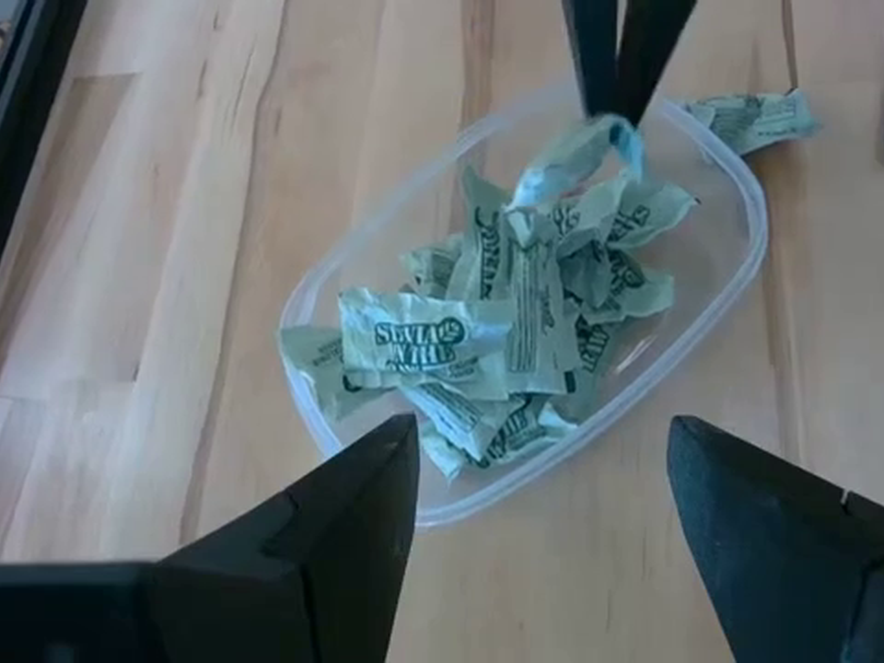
Is the pale green packet @ x=308, y=343 right of the gripper or left of it?
left
how far is the pale green packet @ x=308, y=343 in front of gripper along the direction its pointing
No need to be exact.
0.07 m
